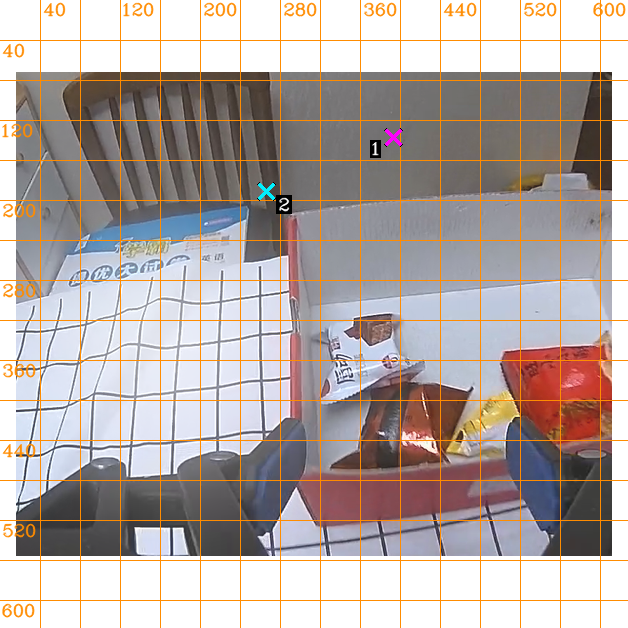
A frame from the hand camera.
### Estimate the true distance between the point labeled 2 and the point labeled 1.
33.0 centimeters.

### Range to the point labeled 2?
106.9 centimeters.

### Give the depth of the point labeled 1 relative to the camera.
115.8 centimeters.

